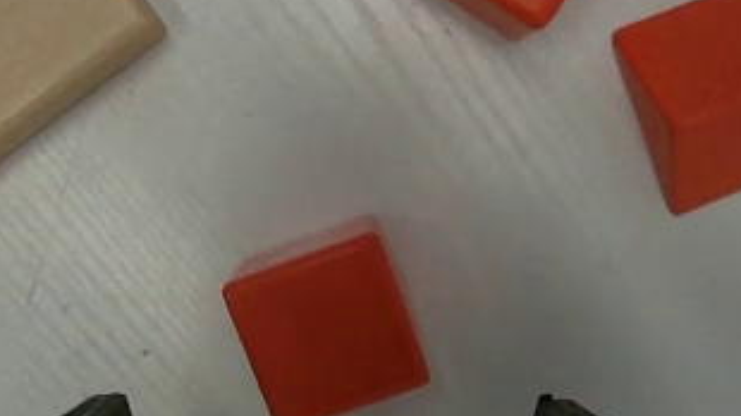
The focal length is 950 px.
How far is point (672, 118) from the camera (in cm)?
17.0
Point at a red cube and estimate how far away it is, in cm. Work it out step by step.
Location: (316, 307)
Opposite edges: (247, 355), (402, 298)
Span in pixels = sqrt((402 - 247)**2 + (355 - 298)**2) = 165 px
True span ~ 2.9 cm
Depth = focal length * true span / span in pixels = 950 * 2.9 / 165 = 16.7 cm
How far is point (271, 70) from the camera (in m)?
0.19
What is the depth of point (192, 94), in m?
0.19
